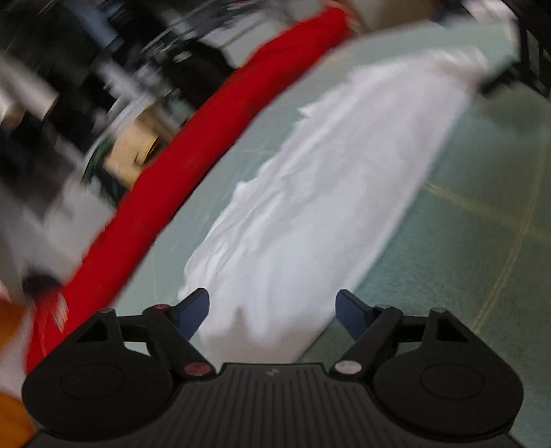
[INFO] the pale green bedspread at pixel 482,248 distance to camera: 11.4 centimetres
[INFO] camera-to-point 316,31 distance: 70.4 centimetres
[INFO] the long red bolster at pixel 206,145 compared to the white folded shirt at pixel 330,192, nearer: The white folded shirt
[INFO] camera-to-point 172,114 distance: 177.6 centimetres
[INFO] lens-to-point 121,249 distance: 59.7 centimetres
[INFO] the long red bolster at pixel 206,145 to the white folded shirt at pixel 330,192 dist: 50.3 centimetres
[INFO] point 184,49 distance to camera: 120.9 centimetres
